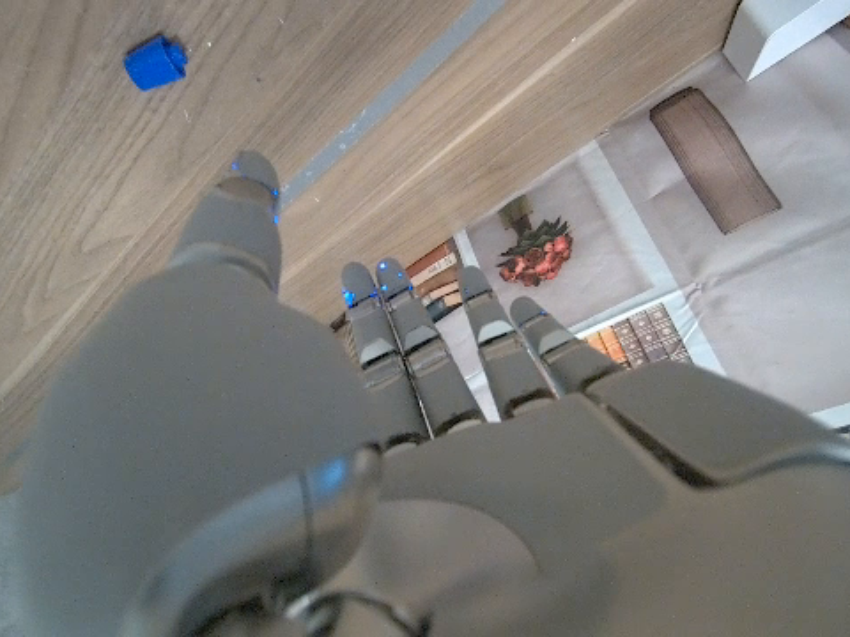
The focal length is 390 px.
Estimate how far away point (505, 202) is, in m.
0.525
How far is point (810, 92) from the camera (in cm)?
37.8
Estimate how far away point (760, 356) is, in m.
0.385
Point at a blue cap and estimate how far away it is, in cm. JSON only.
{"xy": [158, 59], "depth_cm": 20.1}
